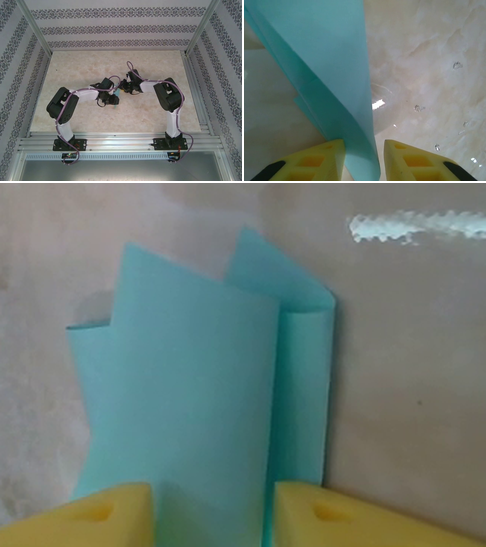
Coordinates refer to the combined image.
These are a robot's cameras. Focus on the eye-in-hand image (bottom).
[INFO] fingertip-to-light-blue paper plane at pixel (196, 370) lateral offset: 3mm to the left
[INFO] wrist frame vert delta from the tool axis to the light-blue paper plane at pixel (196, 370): 23mm up
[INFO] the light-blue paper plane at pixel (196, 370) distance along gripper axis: 5mm
